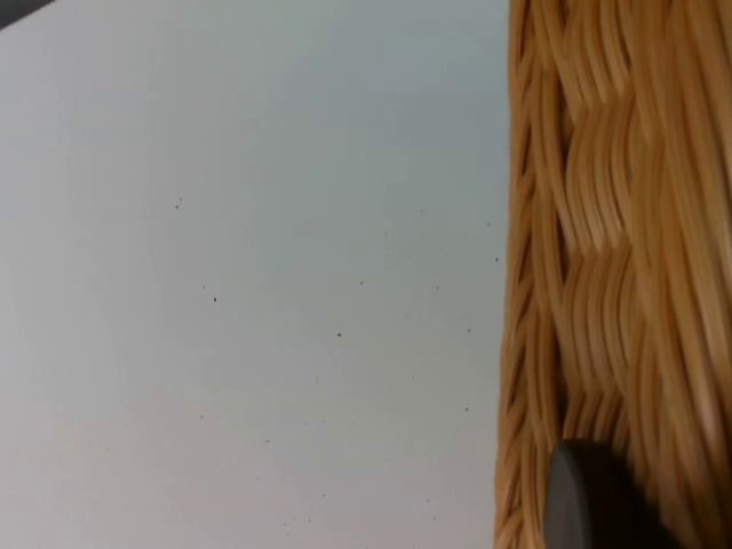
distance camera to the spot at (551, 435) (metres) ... 0.125
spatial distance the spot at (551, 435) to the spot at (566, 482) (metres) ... 0.018
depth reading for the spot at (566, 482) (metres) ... 0.108
